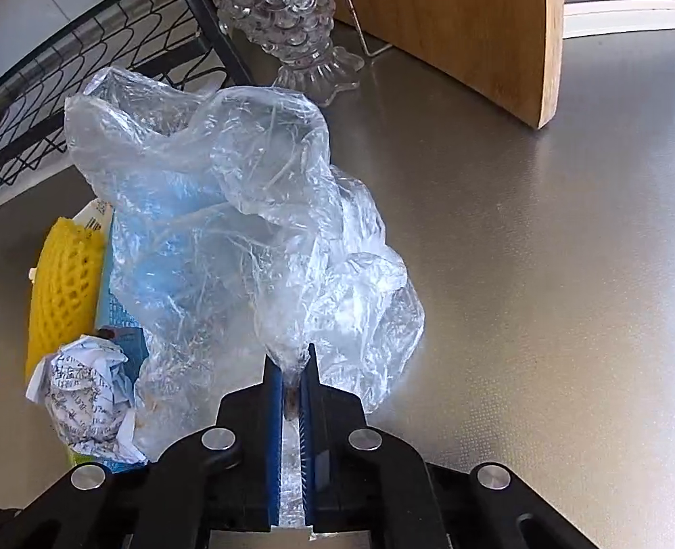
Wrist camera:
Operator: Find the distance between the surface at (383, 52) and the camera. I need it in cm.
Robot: About 27.0 centimeters
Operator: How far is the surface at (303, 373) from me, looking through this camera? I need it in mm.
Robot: About 108 millimeters
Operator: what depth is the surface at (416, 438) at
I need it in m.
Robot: About 0.158 meters
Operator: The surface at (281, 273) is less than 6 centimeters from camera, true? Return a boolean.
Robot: False
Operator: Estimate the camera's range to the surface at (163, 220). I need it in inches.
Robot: About 4.7 inches
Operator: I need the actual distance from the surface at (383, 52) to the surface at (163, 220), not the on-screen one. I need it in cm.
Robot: About 22.6 centimeters
